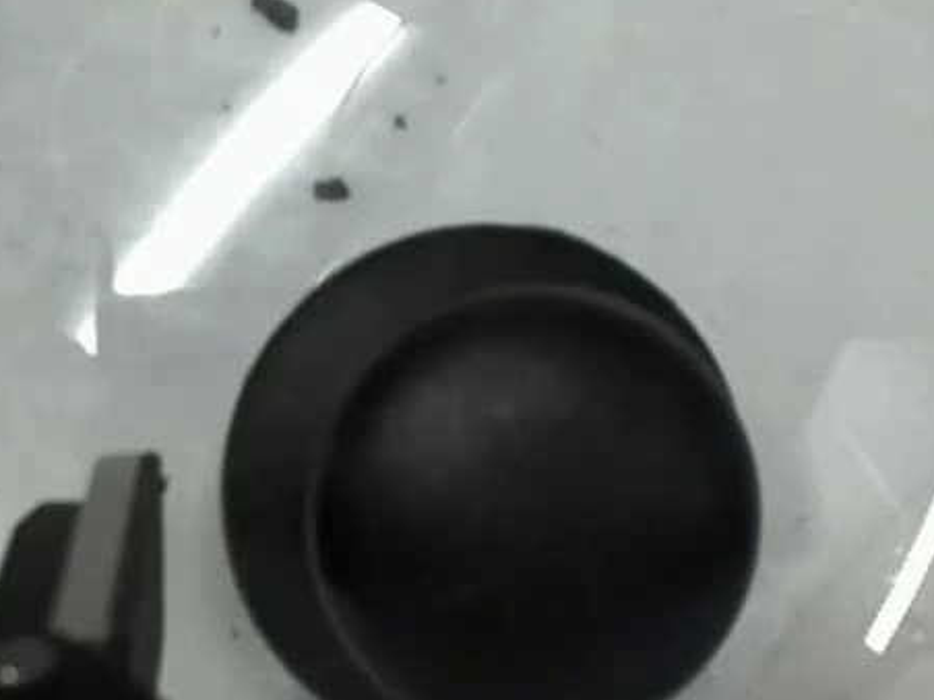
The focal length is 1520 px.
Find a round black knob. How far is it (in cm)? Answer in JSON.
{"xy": [490, 488], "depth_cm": 16.2}
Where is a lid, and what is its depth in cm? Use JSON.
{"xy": [333, 23], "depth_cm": 21.1}
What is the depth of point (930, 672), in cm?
21.6
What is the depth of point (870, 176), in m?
0.213
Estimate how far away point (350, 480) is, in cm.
16.3
